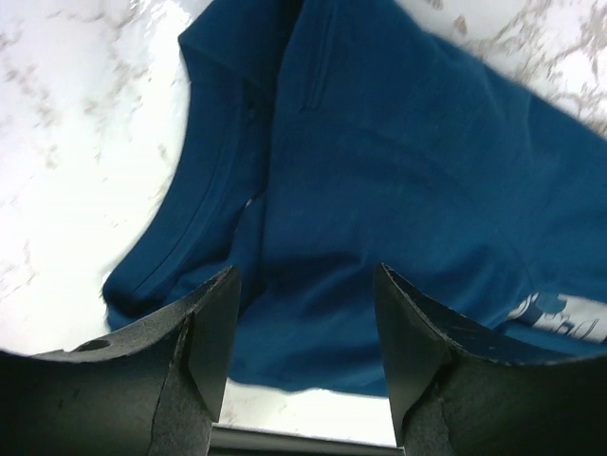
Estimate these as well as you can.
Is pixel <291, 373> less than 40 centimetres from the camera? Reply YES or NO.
YES

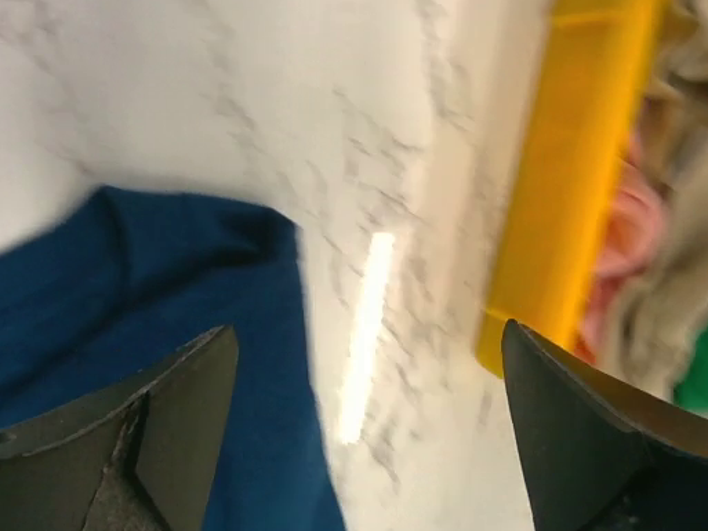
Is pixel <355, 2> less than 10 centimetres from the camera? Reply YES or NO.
NO

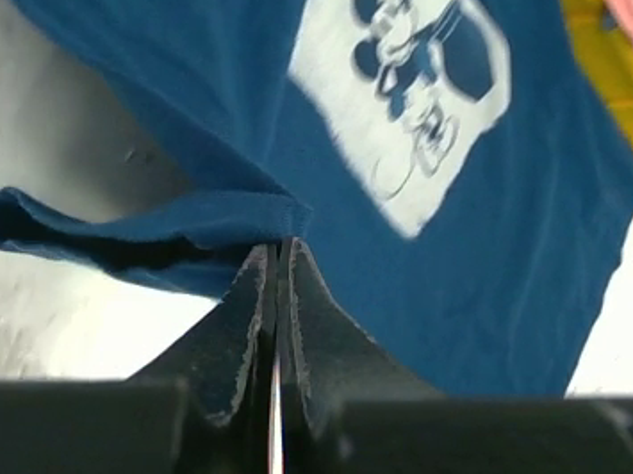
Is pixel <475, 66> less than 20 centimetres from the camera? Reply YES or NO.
NO

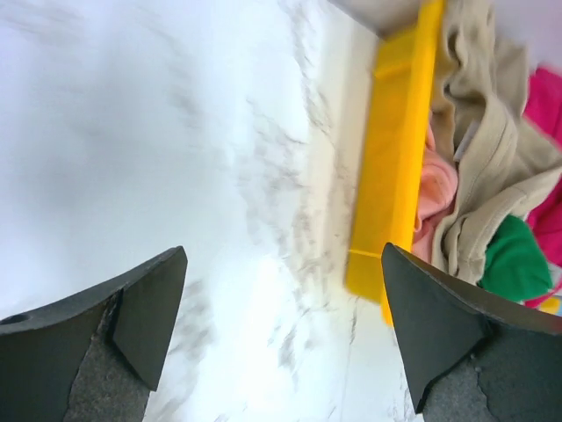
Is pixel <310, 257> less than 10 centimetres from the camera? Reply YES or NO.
NO

